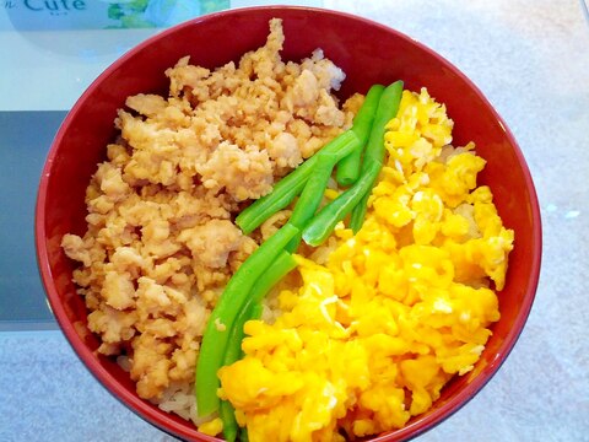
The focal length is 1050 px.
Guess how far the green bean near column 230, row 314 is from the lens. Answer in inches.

approx. 11.8 inches

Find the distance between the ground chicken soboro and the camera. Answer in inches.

approx. 12.2 inches

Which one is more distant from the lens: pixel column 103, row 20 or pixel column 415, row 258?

pixel column 103, row 20

